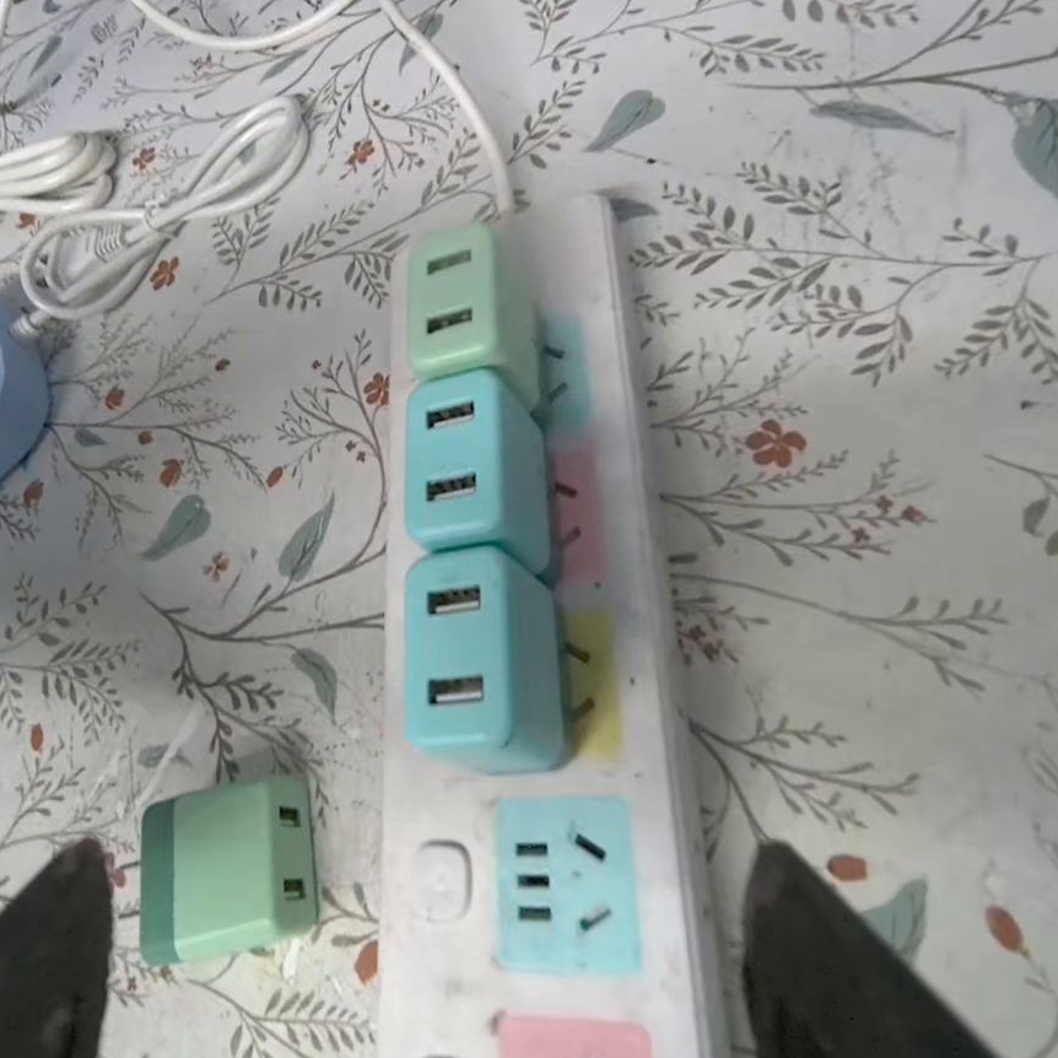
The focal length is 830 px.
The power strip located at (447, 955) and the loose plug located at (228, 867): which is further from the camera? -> The loose plug.
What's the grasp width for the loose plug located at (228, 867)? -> About 5.0cm.
